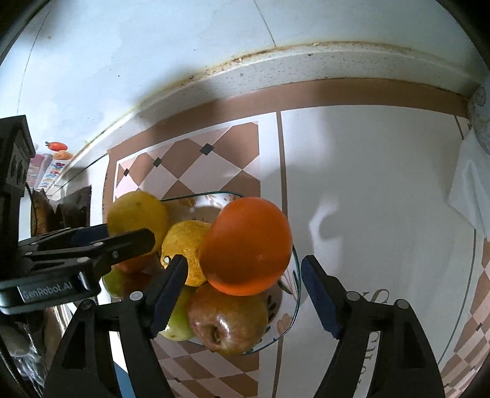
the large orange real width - 4.8 cm.
